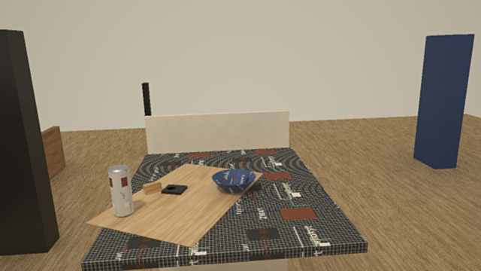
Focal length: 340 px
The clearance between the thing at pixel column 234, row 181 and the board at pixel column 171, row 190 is 88 mm.
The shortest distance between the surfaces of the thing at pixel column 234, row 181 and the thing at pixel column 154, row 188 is 160 mm.
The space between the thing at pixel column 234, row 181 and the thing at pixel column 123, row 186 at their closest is 239 mm.
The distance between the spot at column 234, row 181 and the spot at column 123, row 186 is 364 mm.
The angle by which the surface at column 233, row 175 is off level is 50°.
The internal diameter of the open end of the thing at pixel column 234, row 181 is 135 mm.
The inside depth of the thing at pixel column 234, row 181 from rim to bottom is 39 mm.
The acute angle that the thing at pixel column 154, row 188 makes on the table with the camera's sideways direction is 36°.
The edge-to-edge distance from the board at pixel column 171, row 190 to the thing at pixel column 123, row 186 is 120 mm.
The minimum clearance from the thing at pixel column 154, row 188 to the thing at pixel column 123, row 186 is 94 mm.
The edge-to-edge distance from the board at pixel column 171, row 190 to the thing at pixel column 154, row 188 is 8 mm.
